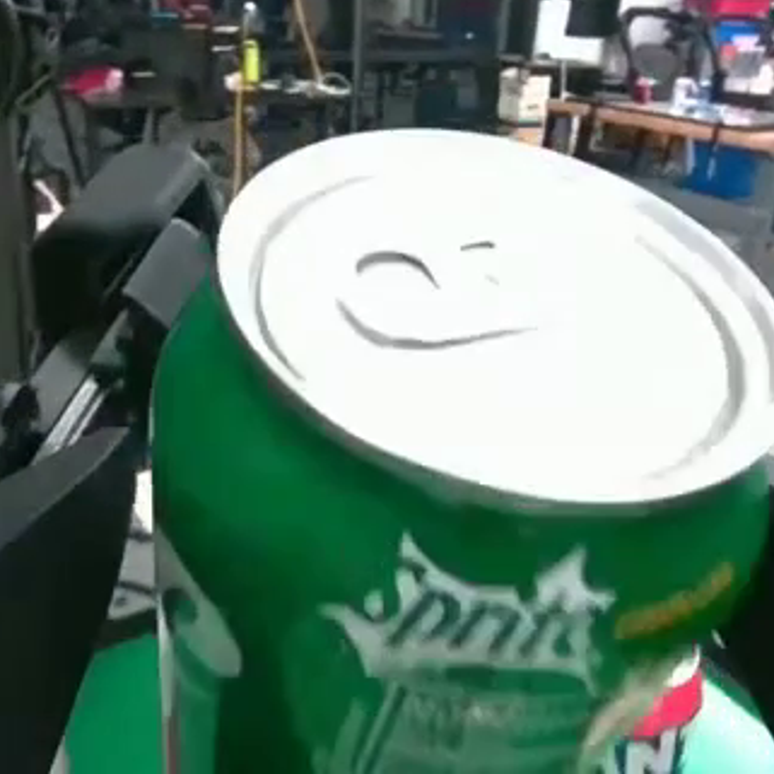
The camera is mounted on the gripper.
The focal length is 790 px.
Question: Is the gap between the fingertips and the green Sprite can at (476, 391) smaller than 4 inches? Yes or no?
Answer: Yes

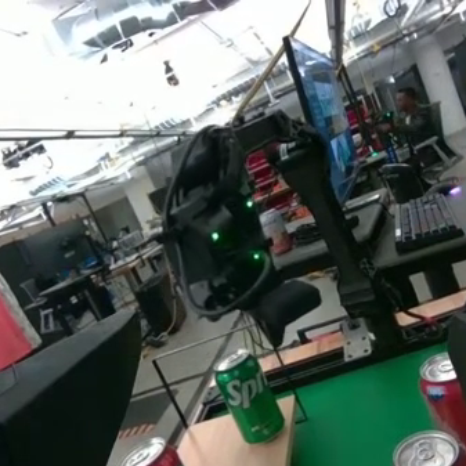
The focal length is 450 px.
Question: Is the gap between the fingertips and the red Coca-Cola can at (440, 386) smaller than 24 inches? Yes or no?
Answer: Yes

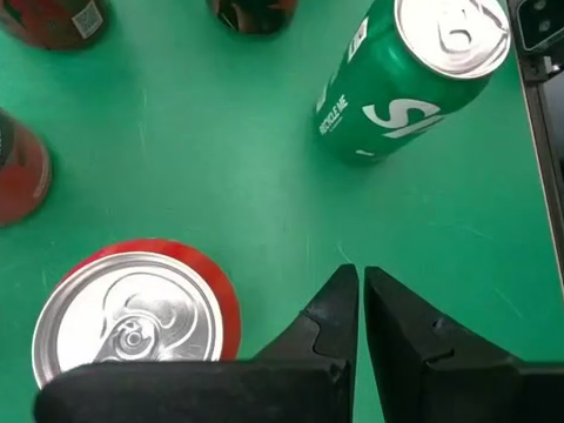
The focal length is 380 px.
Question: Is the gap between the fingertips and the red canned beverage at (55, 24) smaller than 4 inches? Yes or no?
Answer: No

